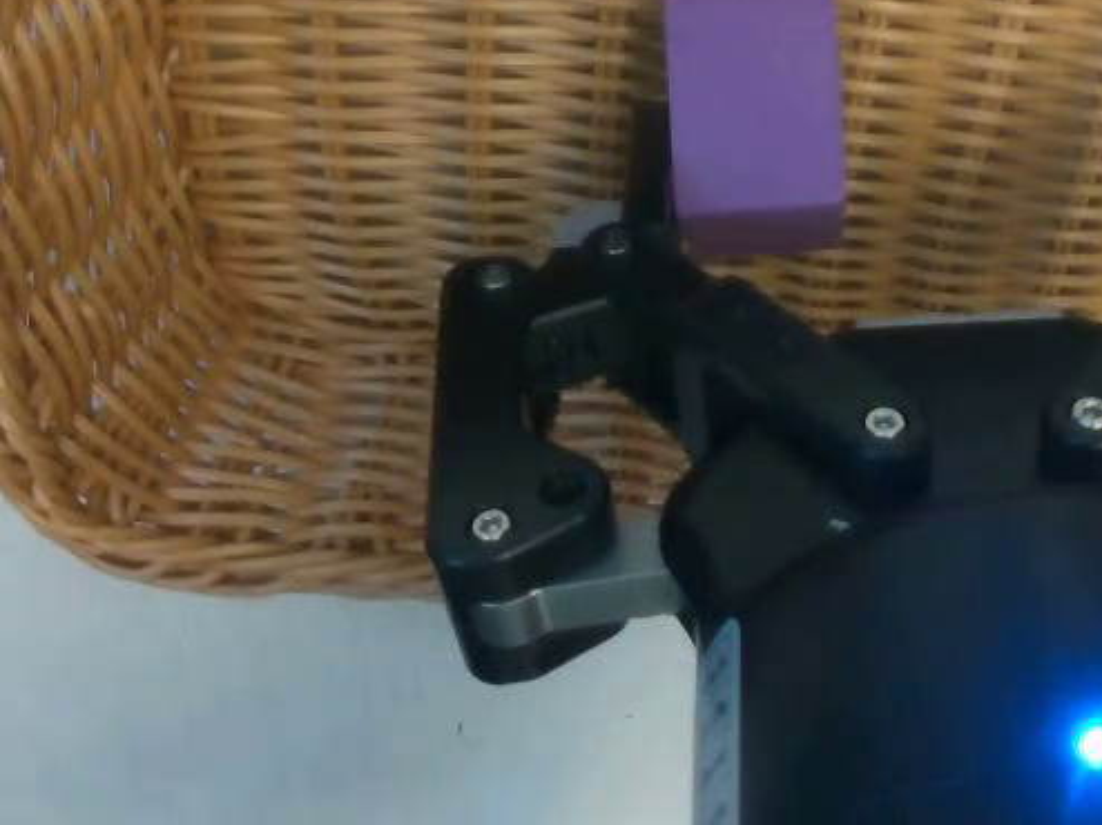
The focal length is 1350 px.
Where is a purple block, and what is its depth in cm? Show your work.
Pixel: (750, 34)
Edge pixels: (669, 114), (838, 106)
Size in the image = sqrt((838 - 669)^2 + (114 - 106)^2) = 169 px
Real size ≈ 2.7 cm
Depth = focal length * real size / size in the image = 1350 * 2.7 / 169 = 21.6 cm
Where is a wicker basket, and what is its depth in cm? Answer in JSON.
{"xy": [329, 5], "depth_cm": 25.8}
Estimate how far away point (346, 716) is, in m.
0.38
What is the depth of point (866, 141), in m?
0.28
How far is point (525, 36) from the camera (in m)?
0.26
